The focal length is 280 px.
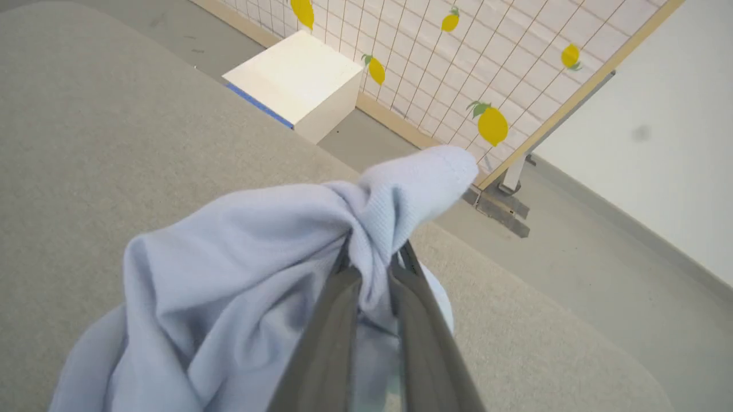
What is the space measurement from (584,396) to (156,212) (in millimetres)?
474

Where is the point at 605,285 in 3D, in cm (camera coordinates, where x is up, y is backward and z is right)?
(-23.2, -79.0, 68.1)

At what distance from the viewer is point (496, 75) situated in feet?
1.958

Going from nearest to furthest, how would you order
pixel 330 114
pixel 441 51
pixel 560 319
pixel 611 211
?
pixel 560 319, pixel 441 51, pixel 330 114, pixel 611 211

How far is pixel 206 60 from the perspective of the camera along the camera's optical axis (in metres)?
0.861

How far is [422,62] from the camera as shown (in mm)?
668

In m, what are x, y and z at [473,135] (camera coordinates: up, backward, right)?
(0.178, -0.731, 0.277)

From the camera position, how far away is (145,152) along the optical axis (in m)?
0.292

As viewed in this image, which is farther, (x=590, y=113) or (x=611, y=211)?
(x=611, y=211)

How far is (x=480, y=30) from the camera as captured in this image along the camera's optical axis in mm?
553

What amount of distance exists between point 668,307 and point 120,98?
53.17 inches

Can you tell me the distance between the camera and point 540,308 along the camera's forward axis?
1.082 feet

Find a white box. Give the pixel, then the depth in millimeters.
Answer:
(292, 80), 700 millimeters

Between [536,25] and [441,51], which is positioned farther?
[441,51]

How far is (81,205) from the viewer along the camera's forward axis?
252mm

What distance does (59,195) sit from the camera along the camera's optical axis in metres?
0.251

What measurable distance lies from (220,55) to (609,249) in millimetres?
1363

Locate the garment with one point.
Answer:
[241, 275]

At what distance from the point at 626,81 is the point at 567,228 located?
426 millimetres
